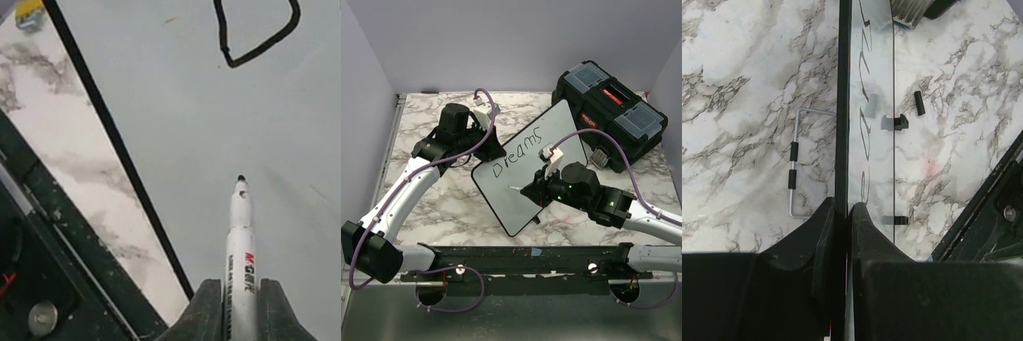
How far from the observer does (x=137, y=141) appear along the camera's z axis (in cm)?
24.1

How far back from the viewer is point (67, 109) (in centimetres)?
53.7

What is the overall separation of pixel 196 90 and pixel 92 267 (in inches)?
11.30

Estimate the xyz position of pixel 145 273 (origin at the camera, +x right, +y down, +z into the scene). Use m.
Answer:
(-0.020, 0.084, 0.426)

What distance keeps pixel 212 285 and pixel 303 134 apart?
0.09 meters

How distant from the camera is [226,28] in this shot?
0.19 metres

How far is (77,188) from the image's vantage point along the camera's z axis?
49.6cm

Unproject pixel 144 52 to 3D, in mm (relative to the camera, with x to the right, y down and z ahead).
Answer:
(-9, -45, 211)

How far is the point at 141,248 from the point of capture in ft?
1.43

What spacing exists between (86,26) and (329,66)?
9.5cm

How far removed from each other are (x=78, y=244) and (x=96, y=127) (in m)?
0.11

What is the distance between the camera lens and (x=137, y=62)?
0.704ft

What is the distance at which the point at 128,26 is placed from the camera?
0.677 feet

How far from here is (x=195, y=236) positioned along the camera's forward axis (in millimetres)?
266

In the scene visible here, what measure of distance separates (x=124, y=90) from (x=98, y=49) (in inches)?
0.74

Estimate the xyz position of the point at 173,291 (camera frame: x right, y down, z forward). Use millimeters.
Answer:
(2, 96, 408)

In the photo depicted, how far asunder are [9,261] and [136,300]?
130 mm

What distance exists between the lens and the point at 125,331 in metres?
0.42
